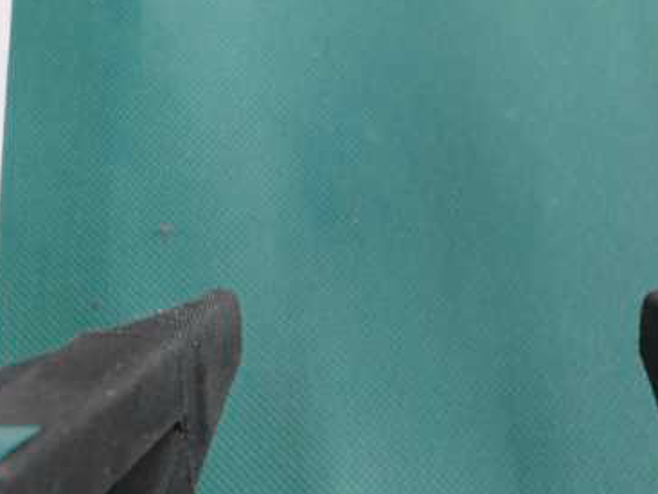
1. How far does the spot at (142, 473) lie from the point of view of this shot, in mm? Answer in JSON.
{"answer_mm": 143}
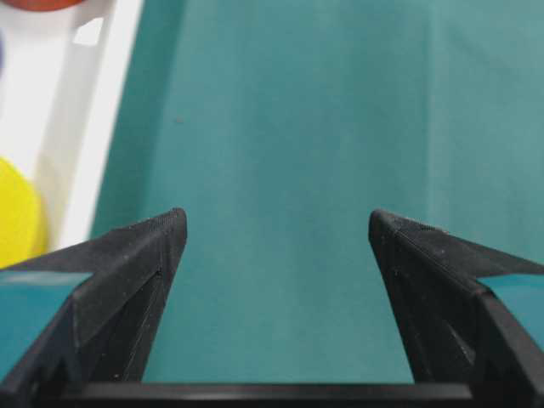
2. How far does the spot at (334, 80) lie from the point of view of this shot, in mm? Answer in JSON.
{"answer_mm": 288}
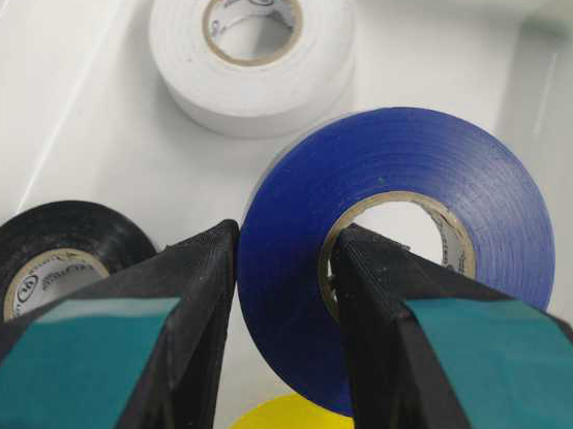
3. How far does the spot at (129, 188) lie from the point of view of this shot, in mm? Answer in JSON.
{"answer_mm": 243}
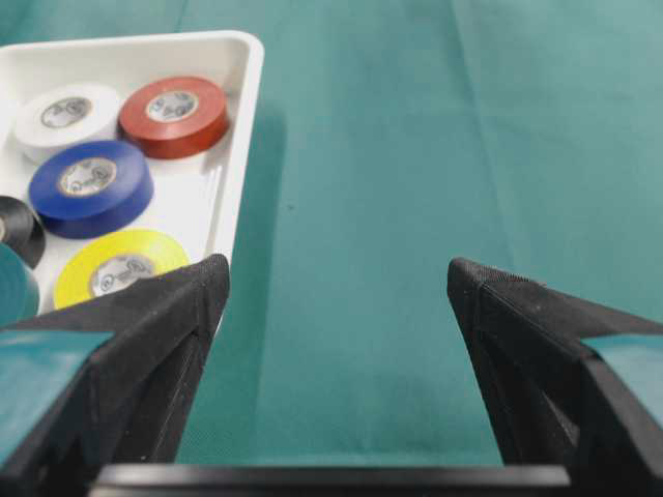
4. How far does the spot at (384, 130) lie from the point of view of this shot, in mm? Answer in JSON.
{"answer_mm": 464}
